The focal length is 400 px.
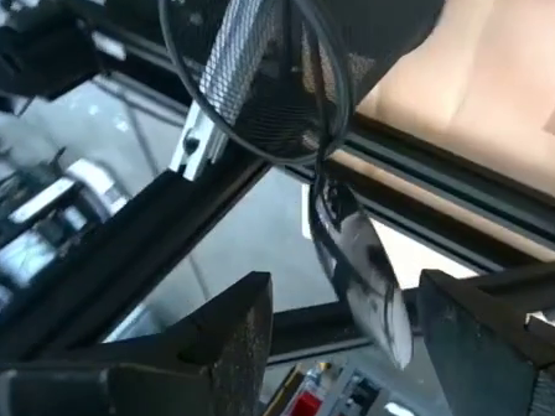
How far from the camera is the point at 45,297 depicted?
0.642ft

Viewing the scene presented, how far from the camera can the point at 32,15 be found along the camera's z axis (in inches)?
14.55

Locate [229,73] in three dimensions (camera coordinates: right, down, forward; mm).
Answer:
(-26, -75, 229)

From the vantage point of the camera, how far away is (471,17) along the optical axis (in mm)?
182

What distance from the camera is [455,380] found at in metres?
0.083

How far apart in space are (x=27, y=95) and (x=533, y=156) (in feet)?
1.278

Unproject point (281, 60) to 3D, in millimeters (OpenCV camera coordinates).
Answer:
(3, -88, 242)

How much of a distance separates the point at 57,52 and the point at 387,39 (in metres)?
0.317

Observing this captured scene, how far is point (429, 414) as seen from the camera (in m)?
2.031

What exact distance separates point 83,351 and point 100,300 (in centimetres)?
2.9

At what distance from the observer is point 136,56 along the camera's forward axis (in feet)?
1.185

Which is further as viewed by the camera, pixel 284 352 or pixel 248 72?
pixel 248 72

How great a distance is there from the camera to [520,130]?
0.665ft

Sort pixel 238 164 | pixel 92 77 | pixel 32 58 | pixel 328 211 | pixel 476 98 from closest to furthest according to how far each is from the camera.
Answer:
1. pixel 328 211
2. pixel 476 98
3. pixel 238 164
4. pixel 32 58
5. pixel 92 77

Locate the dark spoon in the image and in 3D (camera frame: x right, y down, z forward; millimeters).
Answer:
[354, 274], at (24, 20, 123)

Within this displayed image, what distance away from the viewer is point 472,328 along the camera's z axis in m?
0.076

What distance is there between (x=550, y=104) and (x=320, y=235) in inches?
5.52

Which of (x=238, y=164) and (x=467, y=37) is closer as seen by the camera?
(x=467, y=37)
